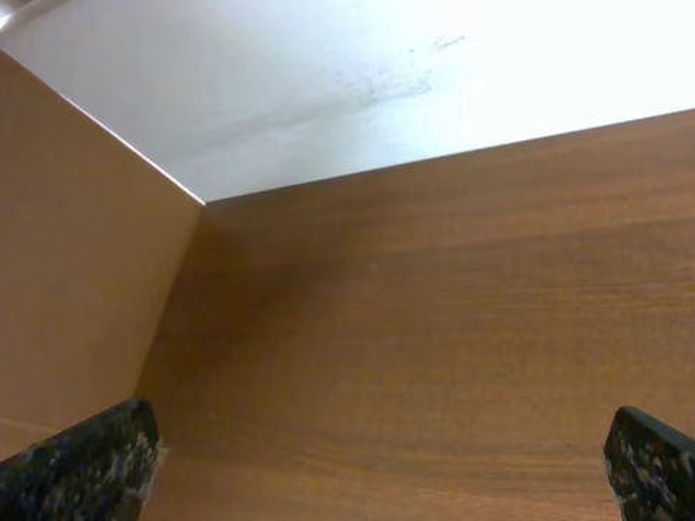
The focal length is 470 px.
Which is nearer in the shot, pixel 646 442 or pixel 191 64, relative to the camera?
pixel 646 442

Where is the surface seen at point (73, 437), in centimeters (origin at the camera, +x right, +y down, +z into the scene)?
(-4.2, 2.7, 7.6)

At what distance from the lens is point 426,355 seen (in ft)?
1.725

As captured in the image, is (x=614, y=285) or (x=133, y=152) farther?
(x=133, y=152)

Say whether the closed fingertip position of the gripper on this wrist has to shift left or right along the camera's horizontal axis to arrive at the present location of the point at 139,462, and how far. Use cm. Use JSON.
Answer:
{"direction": "left", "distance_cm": 4.7}

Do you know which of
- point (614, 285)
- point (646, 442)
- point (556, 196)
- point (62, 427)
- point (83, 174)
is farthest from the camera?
point (83, 174)

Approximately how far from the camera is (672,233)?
17.86 inches

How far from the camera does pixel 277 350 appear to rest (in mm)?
636

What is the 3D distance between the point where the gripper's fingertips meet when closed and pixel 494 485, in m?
0.397

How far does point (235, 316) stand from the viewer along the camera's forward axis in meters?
0.708

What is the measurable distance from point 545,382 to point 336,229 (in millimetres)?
364

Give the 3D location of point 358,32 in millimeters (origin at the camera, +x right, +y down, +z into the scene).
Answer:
(13, -251, 517)

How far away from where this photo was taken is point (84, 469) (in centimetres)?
7.5

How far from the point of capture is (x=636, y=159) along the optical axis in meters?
0.514

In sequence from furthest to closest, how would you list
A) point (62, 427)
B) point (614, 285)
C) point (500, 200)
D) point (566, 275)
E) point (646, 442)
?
point (62, 427) > point (500, 200) > point (566, 275) > point (614, 285) > point (646, 442)

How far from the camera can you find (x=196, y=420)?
0.644 metres

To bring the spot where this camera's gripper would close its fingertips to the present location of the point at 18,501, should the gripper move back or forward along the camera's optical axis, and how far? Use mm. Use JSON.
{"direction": "back", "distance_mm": 32}

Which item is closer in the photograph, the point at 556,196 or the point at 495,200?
the point at 556,196

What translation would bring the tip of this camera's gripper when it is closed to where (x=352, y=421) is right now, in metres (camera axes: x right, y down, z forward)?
(-0.001, 0.148, 0.436)

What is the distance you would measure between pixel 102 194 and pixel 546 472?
69.6cm

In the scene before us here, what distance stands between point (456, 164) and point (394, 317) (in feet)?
0.775

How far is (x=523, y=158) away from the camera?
0.593 meters

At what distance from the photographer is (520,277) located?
1.688 feet

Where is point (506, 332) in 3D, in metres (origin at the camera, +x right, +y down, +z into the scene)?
(0.171, 0.077, 0.493)

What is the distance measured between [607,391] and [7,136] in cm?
76.3

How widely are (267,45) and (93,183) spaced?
1.157 feet

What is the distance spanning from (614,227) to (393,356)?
0.286 meters
